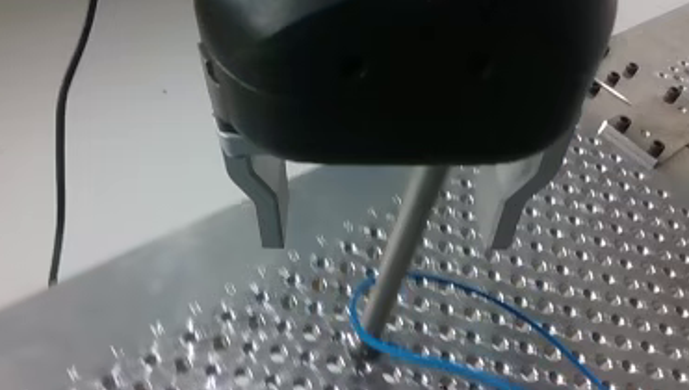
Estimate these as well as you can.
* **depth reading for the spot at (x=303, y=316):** 291 mm
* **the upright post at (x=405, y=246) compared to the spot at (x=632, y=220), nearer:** The upright post at (x=405, y=246)
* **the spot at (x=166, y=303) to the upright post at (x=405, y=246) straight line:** 135 mm
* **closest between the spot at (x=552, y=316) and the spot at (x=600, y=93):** The spot at (x=552, y=316)
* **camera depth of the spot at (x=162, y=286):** 290 mm
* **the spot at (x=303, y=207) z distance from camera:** 339 mm
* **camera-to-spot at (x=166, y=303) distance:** 284 mm
